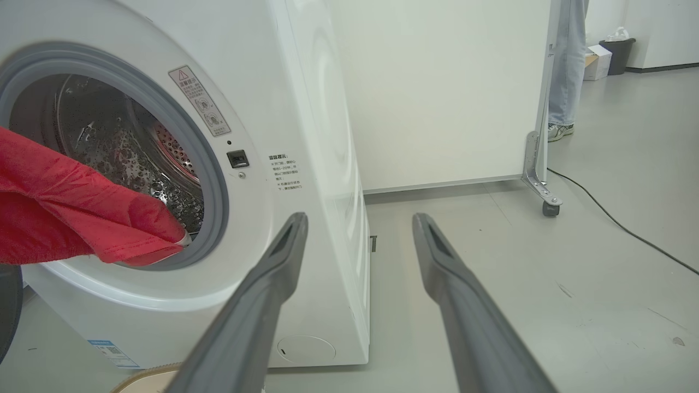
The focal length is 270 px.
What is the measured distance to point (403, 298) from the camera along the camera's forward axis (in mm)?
638

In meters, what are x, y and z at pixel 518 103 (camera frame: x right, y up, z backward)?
(0.505, 0.272, -0.782)

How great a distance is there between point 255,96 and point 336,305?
31.3 cm

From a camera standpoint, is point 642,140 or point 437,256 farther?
point 642,140

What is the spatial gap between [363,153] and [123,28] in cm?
71.7

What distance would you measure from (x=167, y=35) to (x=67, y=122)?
31.4 cm

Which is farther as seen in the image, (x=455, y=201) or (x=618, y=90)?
(x=618, y=90)

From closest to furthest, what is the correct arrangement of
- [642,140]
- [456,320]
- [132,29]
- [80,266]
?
1. [456,320]
2. [132,29]
3. [80,266]
4. [642,140]

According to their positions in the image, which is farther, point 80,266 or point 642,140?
point 642,140

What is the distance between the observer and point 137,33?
0.803 feet

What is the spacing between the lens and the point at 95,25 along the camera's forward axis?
0.794 ft

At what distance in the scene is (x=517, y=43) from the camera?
2.292 ft

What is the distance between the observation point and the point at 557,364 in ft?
1.496

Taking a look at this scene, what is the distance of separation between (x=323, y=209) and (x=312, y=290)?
142 millimetres

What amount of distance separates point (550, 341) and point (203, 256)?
637 mm

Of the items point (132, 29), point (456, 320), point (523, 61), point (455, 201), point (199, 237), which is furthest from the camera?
point (455, 201)

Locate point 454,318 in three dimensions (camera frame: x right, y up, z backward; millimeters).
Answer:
(27, -32, -68)

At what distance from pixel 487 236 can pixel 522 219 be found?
0.136 metres

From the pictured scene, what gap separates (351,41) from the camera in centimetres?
72.8

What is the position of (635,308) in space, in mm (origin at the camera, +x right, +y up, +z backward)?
(582, -231, -507)

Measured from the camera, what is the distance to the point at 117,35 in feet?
0.812

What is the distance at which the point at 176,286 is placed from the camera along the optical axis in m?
0.429

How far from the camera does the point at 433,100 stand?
797 mm
